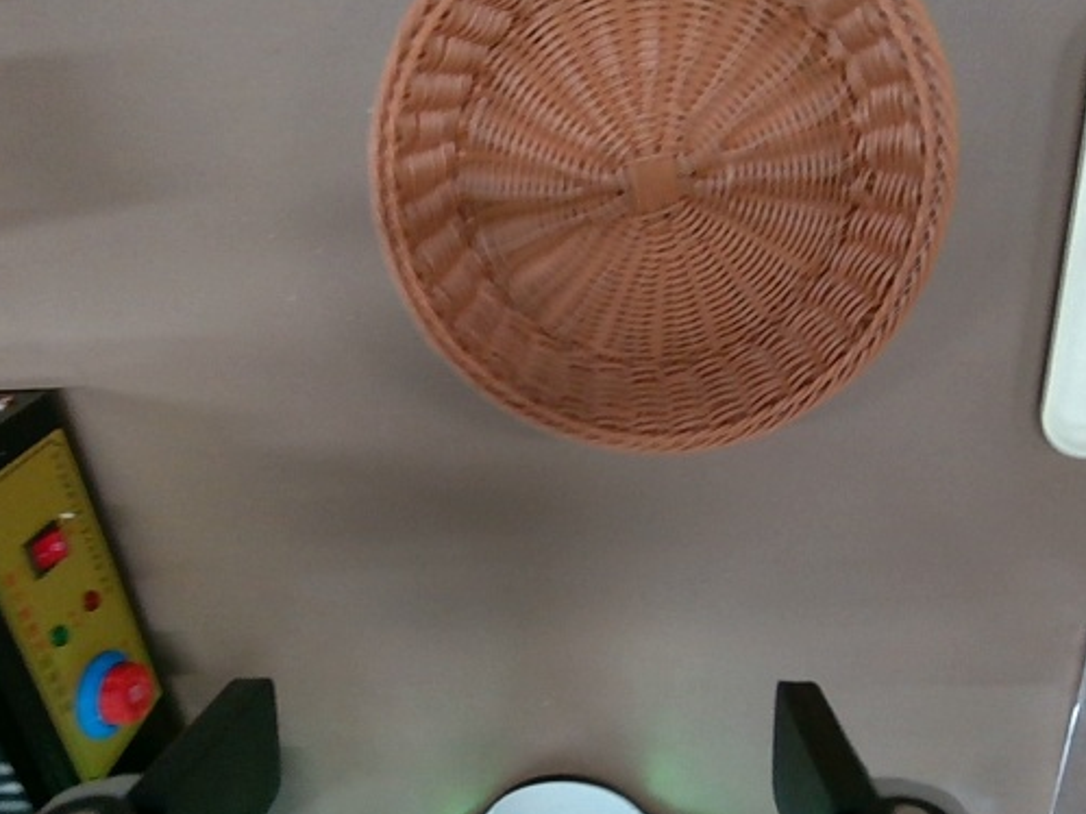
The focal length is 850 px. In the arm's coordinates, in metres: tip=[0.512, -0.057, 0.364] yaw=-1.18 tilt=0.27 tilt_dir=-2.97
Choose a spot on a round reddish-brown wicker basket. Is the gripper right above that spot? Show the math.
Round reddish-brown wicker basket: pixel (664, 129)
Where the gripper would land: (605, 259)
Offset right in the picture ≈ 0.032 m
Offset up in the picture ≈ 0.071 m
Picture right, in the arm's axes = (cos(yaw), sin(yaw)) = (cos(-1.18), sin(-1.18)) = (0.381, -0.925)
Picture up, in the arm's axes = (-sin(yaw), cos(yaw)) = (0.925, 0.381)
Move = offset right * picture right + offset up * picture up = 0.032 * (0.381, -0.925) + 0.071 * (0.925, 0.381) = (0.078, -0.003) m
Goal = tip + move = (0.512, -0.057) + (0.078, -0.003) = (0.590, -0.060) m
Distance to move = sqrt(0.078^2 + (-0.003)^2) = 0.078 m
Lined up (within 0.02 m)? 0.078 >= 0.02, so no
